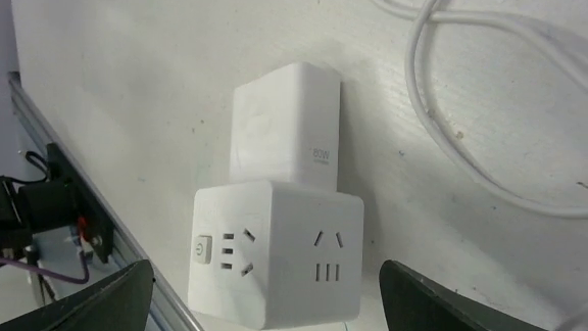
* **the white cube socket near column 277, row 267 sideways correction:** right: 4 millimeters
* **the white block plug near column 287, row 124 sideways correction:** right: 9 millimeters
* **fingertip advance needed to reach the white block plug near column 287, row 124:** 65 millimeters
